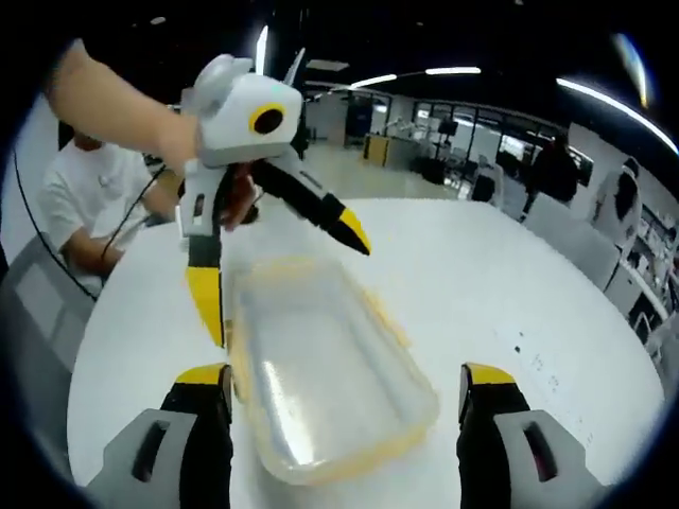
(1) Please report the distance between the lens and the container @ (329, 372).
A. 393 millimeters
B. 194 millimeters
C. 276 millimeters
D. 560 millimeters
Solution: B
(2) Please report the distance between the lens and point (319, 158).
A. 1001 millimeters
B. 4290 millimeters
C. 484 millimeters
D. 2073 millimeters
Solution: B
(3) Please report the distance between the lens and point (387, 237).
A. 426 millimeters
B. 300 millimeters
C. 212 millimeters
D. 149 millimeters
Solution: A
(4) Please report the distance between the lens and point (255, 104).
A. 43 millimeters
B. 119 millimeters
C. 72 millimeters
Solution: B
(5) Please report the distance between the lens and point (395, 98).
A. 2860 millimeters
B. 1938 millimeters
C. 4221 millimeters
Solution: C
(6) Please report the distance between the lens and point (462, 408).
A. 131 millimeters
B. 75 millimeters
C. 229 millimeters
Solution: B
